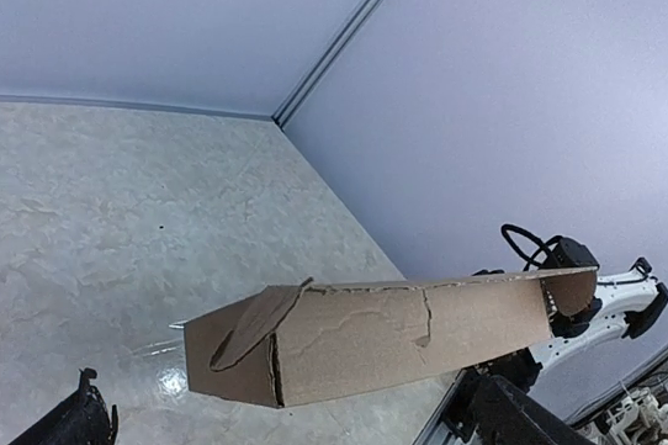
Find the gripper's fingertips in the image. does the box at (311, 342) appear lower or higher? higher
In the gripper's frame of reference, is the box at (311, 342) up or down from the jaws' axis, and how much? 7.1 cm down
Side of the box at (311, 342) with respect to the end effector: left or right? right
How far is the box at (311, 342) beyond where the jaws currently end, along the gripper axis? 9.3 cm
